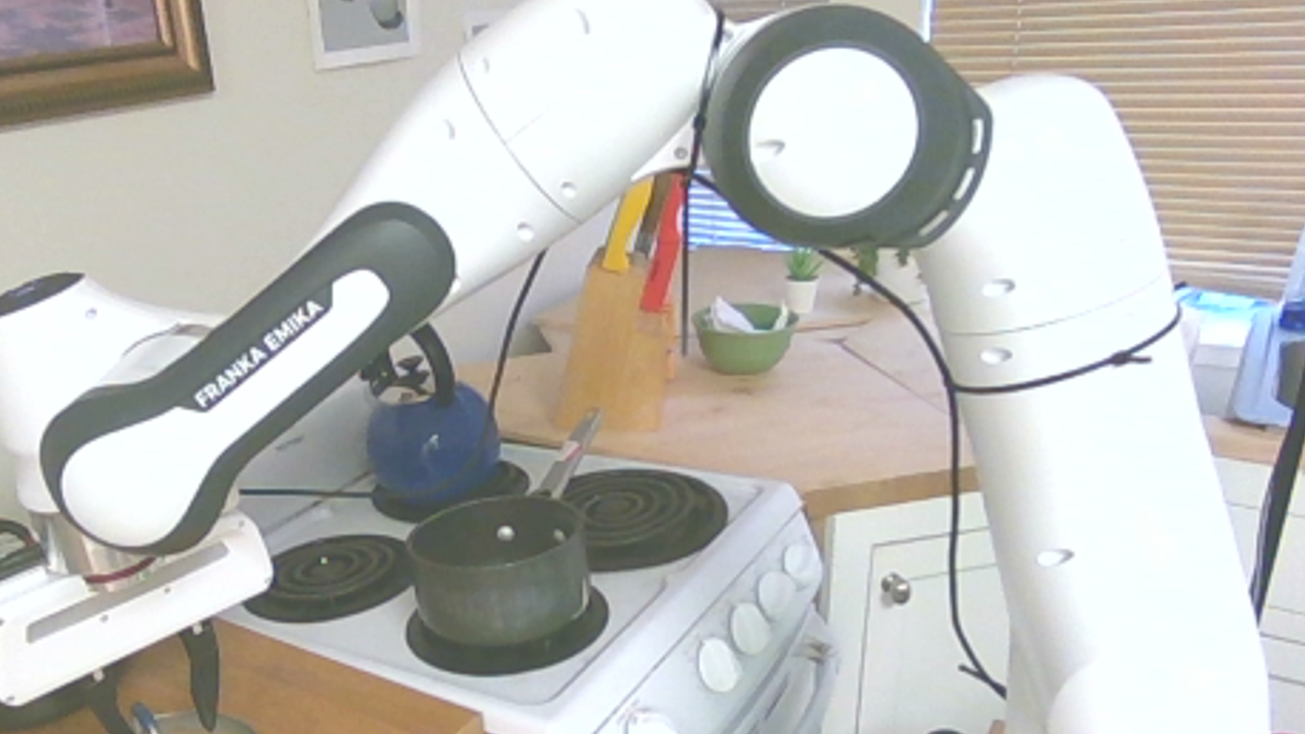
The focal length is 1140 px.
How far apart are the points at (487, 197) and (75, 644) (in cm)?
41.1
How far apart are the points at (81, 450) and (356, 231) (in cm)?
18.3
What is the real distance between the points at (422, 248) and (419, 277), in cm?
1.4
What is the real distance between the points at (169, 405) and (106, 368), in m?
0.126
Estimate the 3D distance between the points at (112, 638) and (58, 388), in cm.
18.7
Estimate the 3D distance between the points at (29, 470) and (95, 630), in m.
0.122
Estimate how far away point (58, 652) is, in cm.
74.3
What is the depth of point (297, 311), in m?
0.559
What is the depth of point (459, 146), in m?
0.560
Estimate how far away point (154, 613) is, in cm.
77.6
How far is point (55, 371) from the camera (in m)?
0.662
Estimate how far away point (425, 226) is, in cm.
55.5
